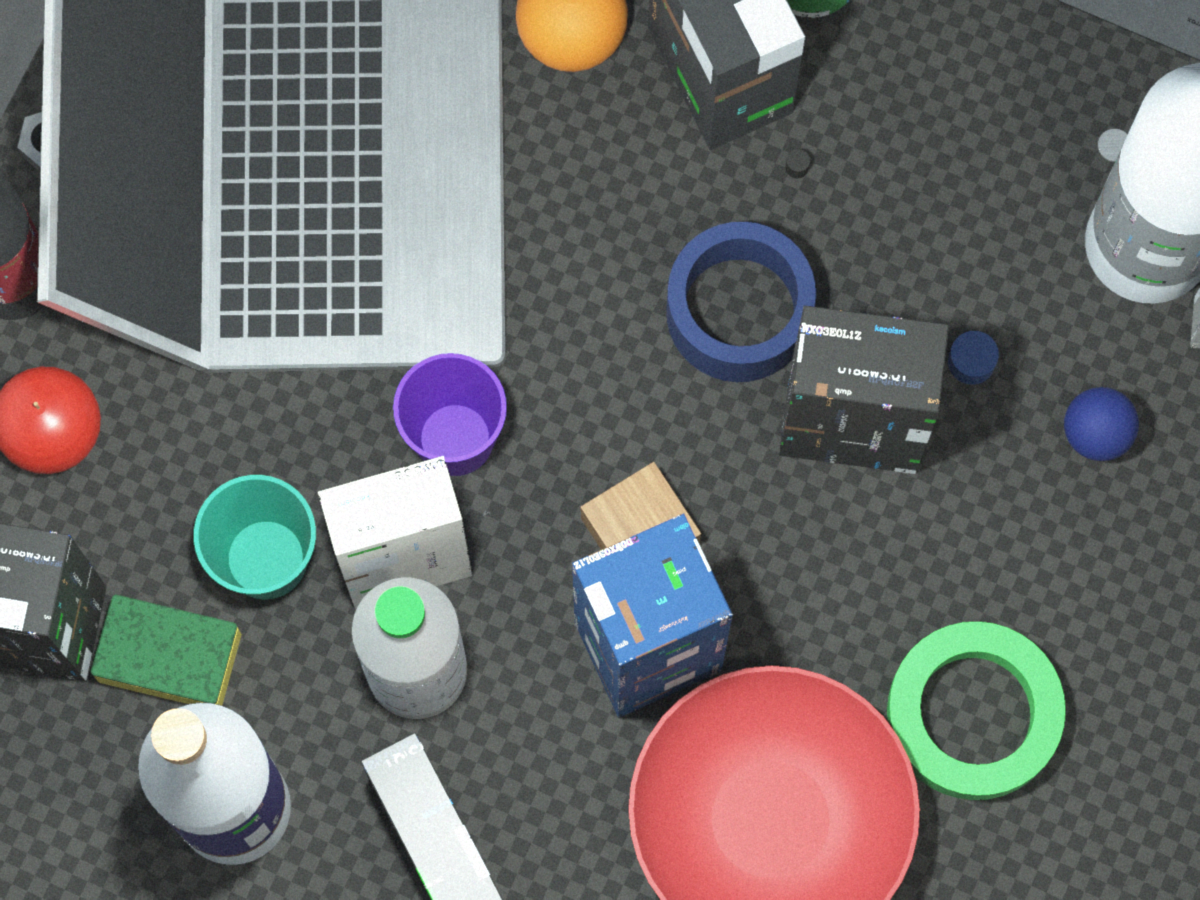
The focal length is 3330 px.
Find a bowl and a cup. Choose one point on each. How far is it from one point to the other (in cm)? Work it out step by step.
Bowl: pixel (773, 793), depth ~ 220.6 cm
Cup: pixel (255, 536), depth ~ 224.9 cm
Difference across the image ~ 38.7 cm
Depth difference = 224.9 - 220.6 = 4.3 cm
Straight-line distance = sqrt(difference across the image**2 + depth difference**2) = sqrt(38.7**2 + 4.3**2) = 38.9 cm
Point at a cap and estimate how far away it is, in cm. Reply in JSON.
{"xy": [797, 164], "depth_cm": 230.1}
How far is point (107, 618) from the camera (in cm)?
220.7
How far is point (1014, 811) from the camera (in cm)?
220.7
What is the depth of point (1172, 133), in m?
2.049
